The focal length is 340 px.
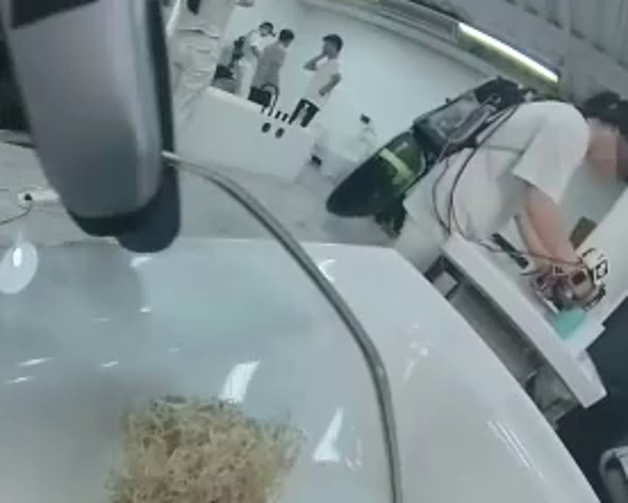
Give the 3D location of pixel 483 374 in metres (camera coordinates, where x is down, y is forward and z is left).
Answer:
(0.092, 0.275, -0.144)

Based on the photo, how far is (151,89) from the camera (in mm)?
68

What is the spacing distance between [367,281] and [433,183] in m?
1.03

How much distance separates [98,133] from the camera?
0.06 m

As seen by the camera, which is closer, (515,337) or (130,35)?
(130,35)

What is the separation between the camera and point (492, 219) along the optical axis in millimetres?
1195

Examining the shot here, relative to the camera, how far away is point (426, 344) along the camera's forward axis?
0.26 metres

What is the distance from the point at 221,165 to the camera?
11.199ft

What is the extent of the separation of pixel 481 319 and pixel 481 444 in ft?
2.26

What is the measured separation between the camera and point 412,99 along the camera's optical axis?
532.2 cm

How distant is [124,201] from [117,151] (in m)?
0.01

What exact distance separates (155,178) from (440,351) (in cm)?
24.7

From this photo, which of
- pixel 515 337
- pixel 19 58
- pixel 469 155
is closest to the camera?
pixel 19 58

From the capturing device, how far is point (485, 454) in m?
0.23

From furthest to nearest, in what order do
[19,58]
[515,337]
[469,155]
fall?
[469,155], [515,337], [19,58]

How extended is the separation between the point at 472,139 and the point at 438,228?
30.4 centimetres

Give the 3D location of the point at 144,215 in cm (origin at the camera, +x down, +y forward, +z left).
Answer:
(-1.0, 7.6, 3.9)

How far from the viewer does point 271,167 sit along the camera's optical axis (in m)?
3.87

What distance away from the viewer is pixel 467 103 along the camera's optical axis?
3.909 ft

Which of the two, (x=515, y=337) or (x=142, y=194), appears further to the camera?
(x=515, y=337)

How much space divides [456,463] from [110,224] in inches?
10.74

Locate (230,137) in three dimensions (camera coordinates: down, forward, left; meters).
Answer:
(-1.114, 3.315, 0.744)

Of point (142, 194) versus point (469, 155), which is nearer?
point (142, 194)
